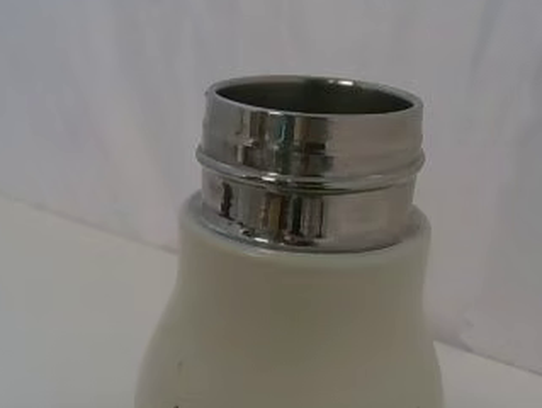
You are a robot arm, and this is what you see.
* **the point at (257,374) depth value:** 11 centimetres
* **the point at (260,39) depth value:** 47 centimetres
* **the point at (252,191) depth value:** 11 centimetres
* **the point at (432,175) depth value:** 43 centimetres
* **the point at (58,238) depth value:** 60 centimetres
* **the point at (29,101) depth value:** 61 centimetres
* **measured depth of the point at (379,191):** 11 centimetres
